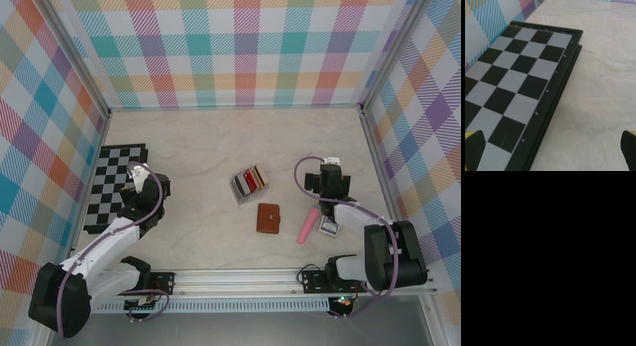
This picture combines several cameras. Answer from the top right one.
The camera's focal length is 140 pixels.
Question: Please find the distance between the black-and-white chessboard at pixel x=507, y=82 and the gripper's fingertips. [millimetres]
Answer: 169

